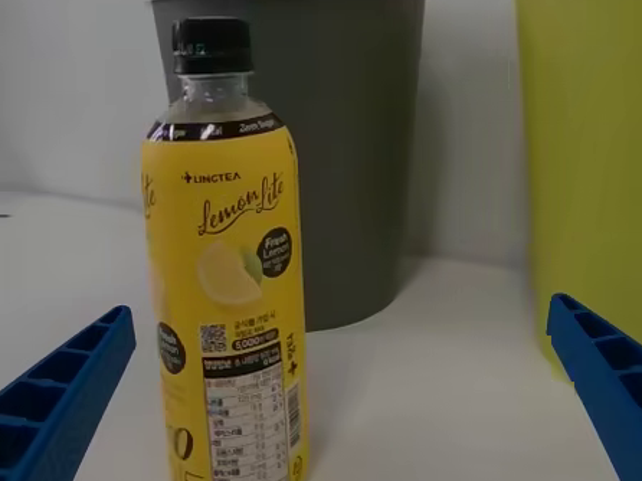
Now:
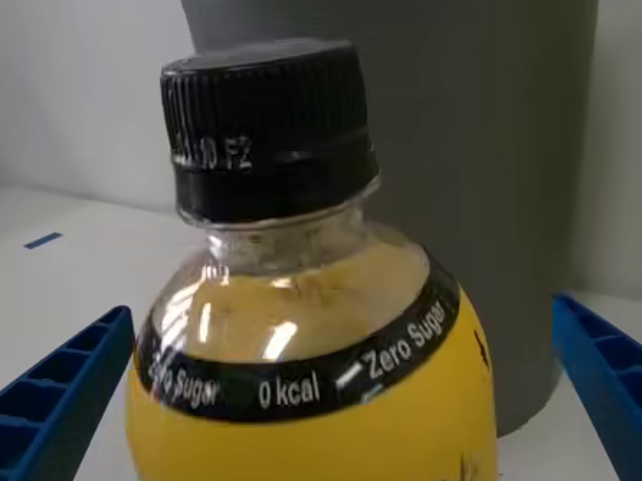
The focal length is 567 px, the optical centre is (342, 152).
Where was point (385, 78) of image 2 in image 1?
[277, 70]
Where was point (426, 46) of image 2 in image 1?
[303, 53]
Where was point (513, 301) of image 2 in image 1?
[356, 229]
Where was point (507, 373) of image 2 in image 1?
[352, 283]
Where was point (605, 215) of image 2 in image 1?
[441, 202]
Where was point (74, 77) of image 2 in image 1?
[32, 84]
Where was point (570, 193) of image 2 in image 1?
[399, 165]
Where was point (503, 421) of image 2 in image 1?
[348, 318]
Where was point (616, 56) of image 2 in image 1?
[447, 88]
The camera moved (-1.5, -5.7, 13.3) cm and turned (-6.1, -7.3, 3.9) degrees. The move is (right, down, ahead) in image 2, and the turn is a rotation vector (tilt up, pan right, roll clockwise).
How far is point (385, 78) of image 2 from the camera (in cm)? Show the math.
Same point in image 1: (277, 70)
Lens distortion: small
Corrected for the turn = (277, 70) rotated by (6.1, 7.3, -3.9) degrees = (341, 10)
Disparity in y = 10 - 78 = -68 px
Pixels from centre = 10 - 152 = -142 px
Depth = (focal length * move down - pixels from centre * move ahead) / disparity = (567 * (-5.7) - (-142) * 13.3) / (-68) = (-3231.9 - (-1888.6)) / (-68) = -1343.3 / (-68) = 19.8 cm
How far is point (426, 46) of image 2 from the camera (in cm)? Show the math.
Same point in image 1: (303, 53)
Lens distortion: small
Corrected for the turn = (303, 53) rotated by (6.1, 7.3, -3.9) degrees = (366, -10)
Disparity in x = 366 - 426 = -60 px
Pixels from centre = 366 - 342 = 24 px
Depth = (focal length * move right - pixels from centre * move ahead) / disparity = (567 * (-1.5) - 24 * 13.3) / (-60) = (-850.5 - 319.2) / (-60) = -1169.7 / (-60) = 19.5 cm
